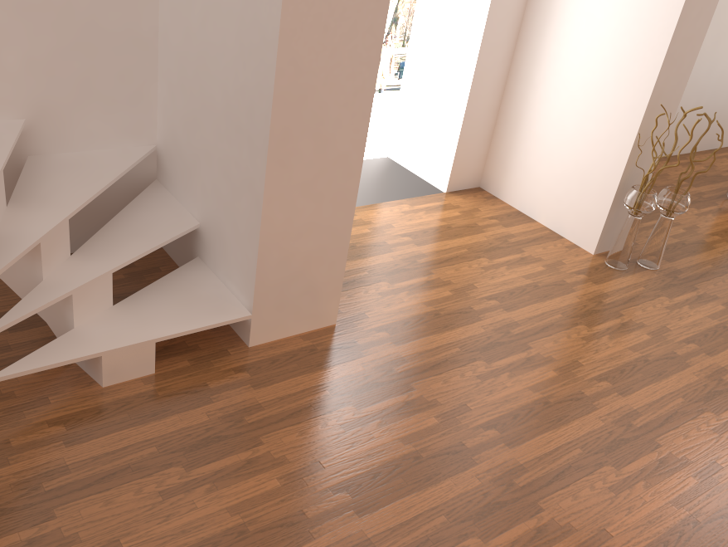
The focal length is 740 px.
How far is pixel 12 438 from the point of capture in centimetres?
274

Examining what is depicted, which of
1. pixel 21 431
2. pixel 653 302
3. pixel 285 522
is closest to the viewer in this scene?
pixel 285 522

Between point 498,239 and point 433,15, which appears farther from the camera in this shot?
point 433,15

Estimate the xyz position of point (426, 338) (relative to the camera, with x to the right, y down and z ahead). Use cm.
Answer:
(32, 33, 376)

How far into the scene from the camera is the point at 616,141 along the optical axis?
465 centimetres

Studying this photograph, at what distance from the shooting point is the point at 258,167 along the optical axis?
306 cm

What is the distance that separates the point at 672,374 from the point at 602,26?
7.18ft

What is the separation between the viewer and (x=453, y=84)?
522 cm

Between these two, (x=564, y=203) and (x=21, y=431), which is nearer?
(x=21, y=431)

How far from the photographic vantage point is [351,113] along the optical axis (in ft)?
10.3

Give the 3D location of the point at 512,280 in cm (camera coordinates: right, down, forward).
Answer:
(89, 4, 445)

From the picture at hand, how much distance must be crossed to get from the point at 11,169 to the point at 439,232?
8.45ft

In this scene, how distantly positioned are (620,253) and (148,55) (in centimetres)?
309

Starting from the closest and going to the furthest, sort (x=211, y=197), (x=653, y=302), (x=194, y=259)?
1. (x=211, y=197)
2. (x=194, y=259)
3. (x=653, y=302)

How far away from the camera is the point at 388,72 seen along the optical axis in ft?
24.2

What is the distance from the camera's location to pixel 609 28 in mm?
4546

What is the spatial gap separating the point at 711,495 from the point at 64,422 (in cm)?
266

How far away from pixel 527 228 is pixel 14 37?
3.36 meters

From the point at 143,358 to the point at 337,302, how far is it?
3.27 feet

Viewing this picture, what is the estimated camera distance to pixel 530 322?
406 cm

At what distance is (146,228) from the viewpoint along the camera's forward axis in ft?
11.5

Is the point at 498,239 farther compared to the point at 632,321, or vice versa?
the point at 498,239

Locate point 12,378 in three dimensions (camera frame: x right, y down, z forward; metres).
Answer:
(-1.34, 0.40, 2.78)
